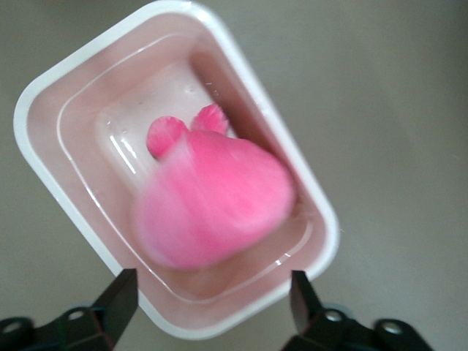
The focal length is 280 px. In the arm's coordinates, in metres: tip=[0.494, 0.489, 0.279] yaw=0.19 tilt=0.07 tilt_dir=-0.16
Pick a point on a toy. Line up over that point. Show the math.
Toy: at (216, 208)
Where the gripper would land: (216, 220)
Error right in the picture ≈ 0.000 m
Error up in the picture ≈ 0.011 m
Picture right, in the arm's axes = (cos(yaw), sin(yaw)) = (cos(0.19), sin(0.19)) = (0.982, 0.189)
Picture up, in the arm's axes = (-sin(yaw), cos(yaw)) = (-0.189, 0.982)
Move = error right × picture right + error up × picture up = 0.000 × (0.982, 0.189) + 0.011 × (-0.189, 0.982) = (-0.002, 0.011) m
Target = tip + move = (0.494, 0.489) + (-0.002, 0.011) = (0.492, 0.500) m
Length of the move = √((-0.002)² + 0.011²) = 0.011 m
Lined up to begin with (within 0.02 m)? 0.011 < 0.02, so yes
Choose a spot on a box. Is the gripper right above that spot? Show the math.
Box: at (44, 95)
Where the gripper would land: (216, 220)
Error right in the picture ≈ -0.175 m
Error up in the picture ≈ 0.126 m
Picture right, in the arm's axes = (cos(yaw), sin(yaw)) = (cos(0.19), sin(0.19)) = (0.982, 0.189)
Picture up, in the arm's axes = (-sin(yaw), cos(yaw)) = (-0.189, 0.982)
Move = error right × picture right + error up × picture up = -0.175 × (0.982, 0.189) + 0.126 × (-0.189, 0.982) = (-0.196, 0.091) m
Target = tip + move = (0.494, 0.489) + (-0.196, 0.091) = (0.298, 0.580) m
Length of the move = √((-0.196)² + 0.091²) = 0.216 m
Lined up (within 0.02 m)? 0.216 ≥ 0.02, so no
